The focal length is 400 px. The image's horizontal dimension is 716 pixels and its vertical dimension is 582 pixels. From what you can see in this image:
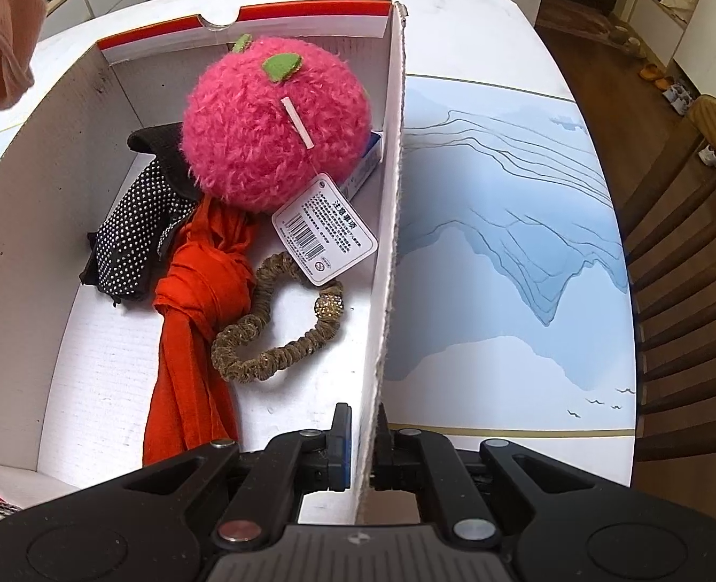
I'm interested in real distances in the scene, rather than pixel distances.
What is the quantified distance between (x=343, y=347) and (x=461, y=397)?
2.41 inches

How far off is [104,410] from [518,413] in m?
0.213

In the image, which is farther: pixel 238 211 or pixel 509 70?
pixel 509 70

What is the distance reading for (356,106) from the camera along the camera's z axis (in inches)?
6.87

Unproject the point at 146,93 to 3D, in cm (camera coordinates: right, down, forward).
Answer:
(-13.2, -12.6, 20.2)

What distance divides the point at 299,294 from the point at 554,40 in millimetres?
2149

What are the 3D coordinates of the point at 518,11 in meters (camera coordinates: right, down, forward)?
(0.189, -0.341, 0.364)

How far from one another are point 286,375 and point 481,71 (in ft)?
0.930

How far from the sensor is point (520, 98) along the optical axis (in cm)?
27.2

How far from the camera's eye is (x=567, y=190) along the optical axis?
0.750 ft

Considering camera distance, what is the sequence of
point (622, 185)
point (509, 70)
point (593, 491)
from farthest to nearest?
point (622, 185), point (509, 70), point (593, 491)

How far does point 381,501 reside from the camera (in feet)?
0.456

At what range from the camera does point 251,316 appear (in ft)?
0.604

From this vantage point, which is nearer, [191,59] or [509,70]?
[191,59]

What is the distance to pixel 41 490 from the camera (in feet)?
0.426

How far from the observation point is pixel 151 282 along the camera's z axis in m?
0.205

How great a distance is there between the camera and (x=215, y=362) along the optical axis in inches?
6.57

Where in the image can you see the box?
(391,186)
